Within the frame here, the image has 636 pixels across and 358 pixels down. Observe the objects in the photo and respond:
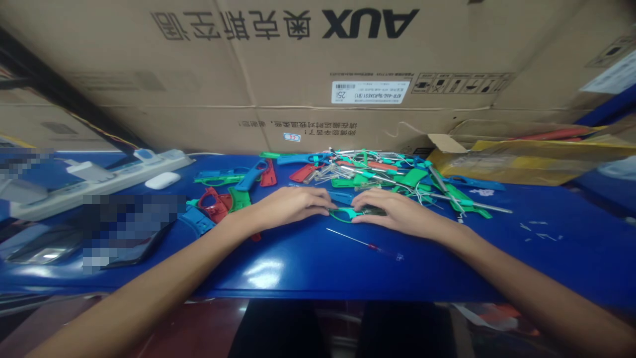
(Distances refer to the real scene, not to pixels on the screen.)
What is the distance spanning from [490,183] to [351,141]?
36.2cm

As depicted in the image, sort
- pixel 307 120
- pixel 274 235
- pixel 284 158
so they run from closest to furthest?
pixel 274 235 < pixel 307 120 < pixel 284 158

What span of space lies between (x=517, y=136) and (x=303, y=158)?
20.75 inches

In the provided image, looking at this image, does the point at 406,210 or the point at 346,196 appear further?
the point at 346,196

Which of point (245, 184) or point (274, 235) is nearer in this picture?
point (274, 235)

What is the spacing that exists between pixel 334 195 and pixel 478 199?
12.88 inches

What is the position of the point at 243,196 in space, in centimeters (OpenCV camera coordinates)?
(-16.8, 4.9, 33.5)

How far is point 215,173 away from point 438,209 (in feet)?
1.709

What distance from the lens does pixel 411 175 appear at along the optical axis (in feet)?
1.216

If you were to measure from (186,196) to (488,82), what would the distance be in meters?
0.656

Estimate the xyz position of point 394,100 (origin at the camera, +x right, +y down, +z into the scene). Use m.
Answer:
(0.145, -0.212, 0.325)

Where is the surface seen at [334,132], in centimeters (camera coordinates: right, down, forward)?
(2.9, -15.5, 39.9)

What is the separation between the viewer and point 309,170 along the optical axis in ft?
1.354

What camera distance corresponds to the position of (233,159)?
449mm

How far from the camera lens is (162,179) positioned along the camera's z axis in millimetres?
366

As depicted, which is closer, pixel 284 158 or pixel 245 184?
pixel 245 184

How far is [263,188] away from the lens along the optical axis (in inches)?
14.42

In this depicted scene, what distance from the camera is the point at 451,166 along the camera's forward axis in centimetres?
37.4

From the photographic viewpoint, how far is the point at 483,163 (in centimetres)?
35.3

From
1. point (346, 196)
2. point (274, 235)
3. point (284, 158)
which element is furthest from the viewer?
point (284, 158)

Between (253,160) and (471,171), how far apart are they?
0.546m

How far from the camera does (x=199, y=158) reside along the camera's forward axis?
1.505 feet

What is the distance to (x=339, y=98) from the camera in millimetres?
325
